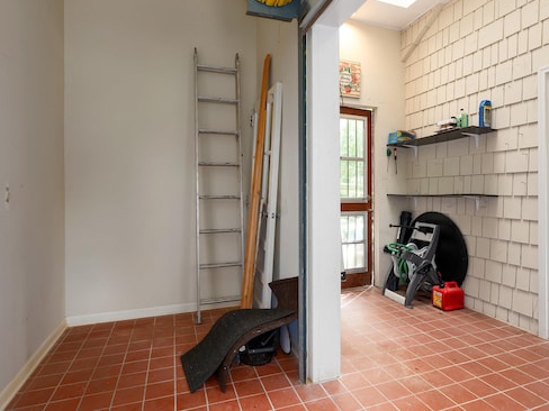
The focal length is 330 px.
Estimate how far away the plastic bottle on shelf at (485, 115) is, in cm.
319.7
